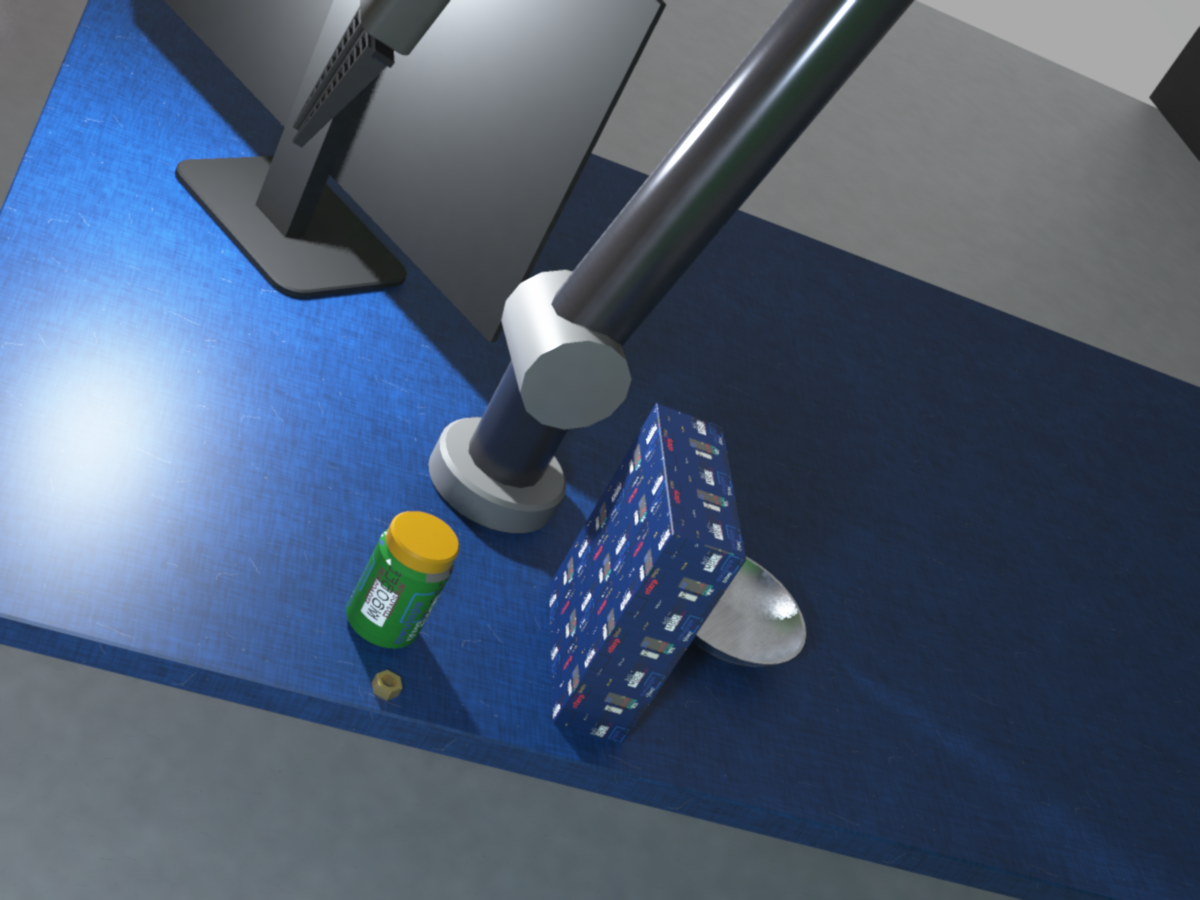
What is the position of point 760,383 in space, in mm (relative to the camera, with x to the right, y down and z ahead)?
(183, -76, 1889)

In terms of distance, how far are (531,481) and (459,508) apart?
0.227ft

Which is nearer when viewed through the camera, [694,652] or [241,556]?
[241,556]

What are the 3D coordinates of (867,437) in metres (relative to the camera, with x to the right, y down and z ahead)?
(0.308, -0.014, 1.903)

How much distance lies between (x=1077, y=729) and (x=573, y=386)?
25.31 inches

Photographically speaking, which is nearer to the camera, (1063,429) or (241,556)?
(241,556)

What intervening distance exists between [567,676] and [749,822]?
19.6cm

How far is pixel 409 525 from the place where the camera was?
125.7 centimetres

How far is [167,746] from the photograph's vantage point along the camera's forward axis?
192.1cm

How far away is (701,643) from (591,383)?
24.5cm

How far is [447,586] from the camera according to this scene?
4.532 ft

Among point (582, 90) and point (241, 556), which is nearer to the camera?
point (241, 556)

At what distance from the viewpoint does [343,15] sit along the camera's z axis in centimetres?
155.4

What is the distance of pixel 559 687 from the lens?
1.33 metres

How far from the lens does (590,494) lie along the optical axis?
5.163 ft

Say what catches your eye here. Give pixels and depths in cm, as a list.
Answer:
- monitor [417, 141]: 155.5 cm
- box [643, 574]: 122.8 cm

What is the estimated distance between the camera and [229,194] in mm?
1680

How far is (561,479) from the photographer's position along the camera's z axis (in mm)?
1509
